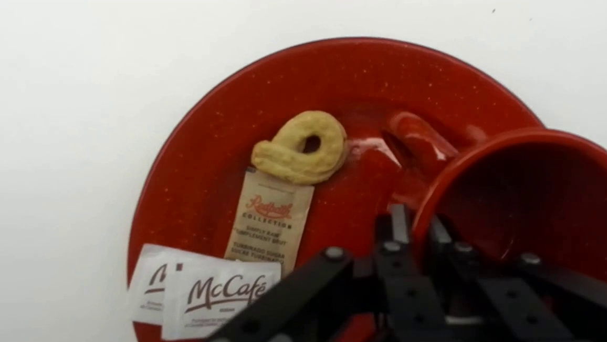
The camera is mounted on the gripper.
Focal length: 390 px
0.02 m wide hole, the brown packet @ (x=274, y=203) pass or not no
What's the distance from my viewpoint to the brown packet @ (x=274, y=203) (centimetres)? 23
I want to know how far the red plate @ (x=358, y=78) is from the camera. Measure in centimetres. 22
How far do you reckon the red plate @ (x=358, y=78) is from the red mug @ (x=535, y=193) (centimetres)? 11
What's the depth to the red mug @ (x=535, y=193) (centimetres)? 19
